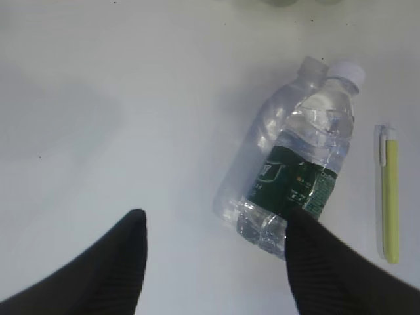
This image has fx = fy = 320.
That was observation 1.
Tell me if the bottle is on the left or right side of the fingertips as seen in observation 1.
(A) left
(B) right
B
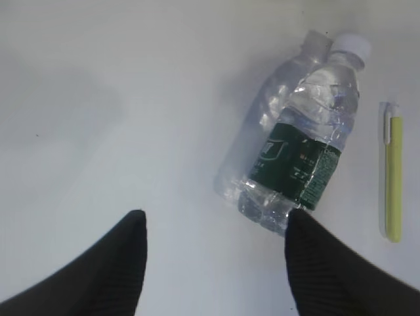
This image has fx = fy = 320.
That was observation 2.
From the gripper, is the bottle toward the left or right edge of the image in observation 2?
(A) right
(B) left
A
